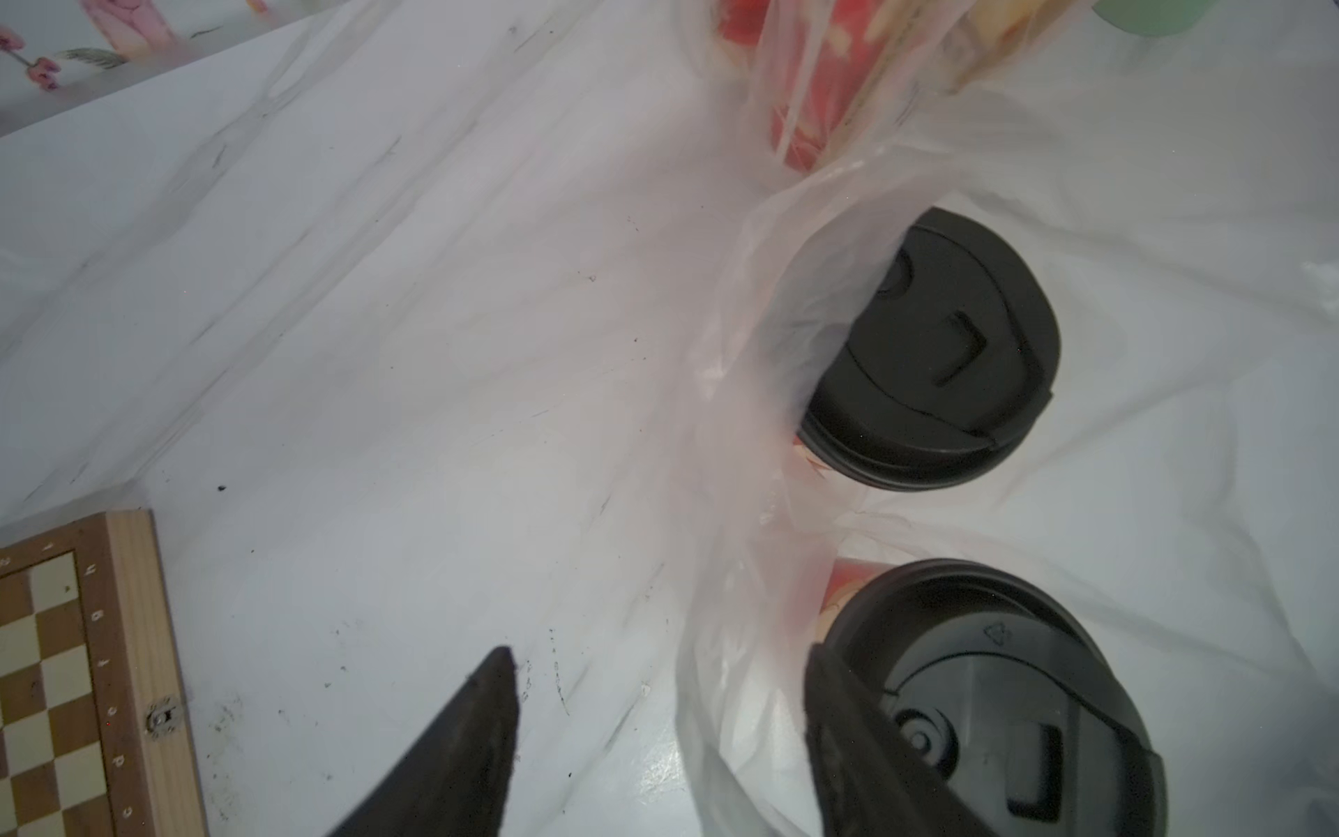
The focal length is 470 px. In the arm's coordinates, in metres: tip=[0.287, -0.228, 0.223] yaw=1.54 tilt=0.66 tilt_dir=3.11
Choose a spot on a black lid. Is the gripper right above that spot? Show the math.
Black lid: pixel (932, 393)
Where the gripper would land: (663, 557)
Offset right in the image ≈ 0.077 m
Offset up in the image ≈ 0.061 m
Image right, in the arm's axes = (cos(yaw), sin(yaw)) = (cos(1.54), sin(1.54)) = (0.031, 1.000)
Image up, in the arm's axes = (-sin(yaw), cos(yaw)) = (-1.000, 0.031)
Move = offset right × image right + offset up × image up = 0.077 × (0.031, 1.000) + 0.061 × (-1.000, 0.031) = (-0.059, 0.079) m
Target = tip + move = (0.287, -0.228) + (-0.059, 0.079) = (0.228, -0.149) m
Length of the move = √((-0.059)² + 0.079²) = 0.099 m
Lined up (within 0.02 m)? 0.099 ≥ 0.02, so no
